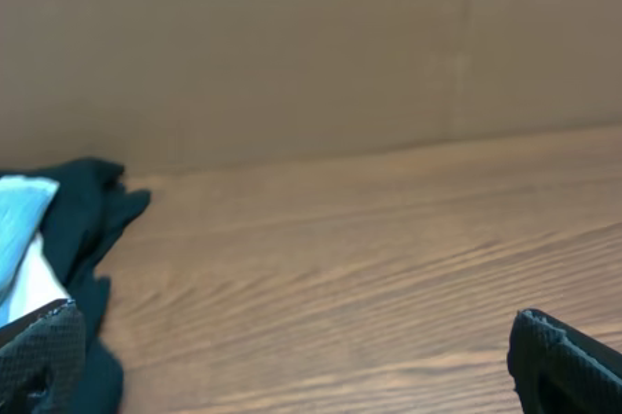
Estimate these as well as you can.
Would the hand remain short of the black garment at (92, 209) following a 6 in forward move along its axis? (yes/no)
yes
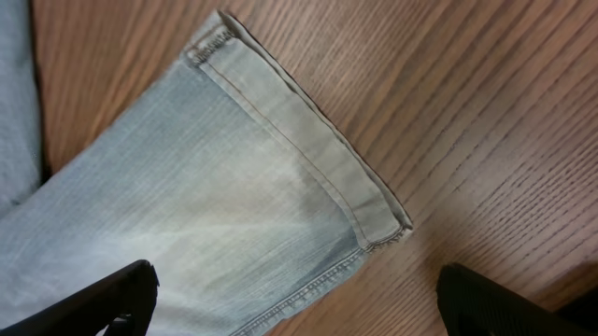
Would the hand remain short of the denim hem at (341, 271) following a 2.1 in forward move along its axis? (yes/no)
yes
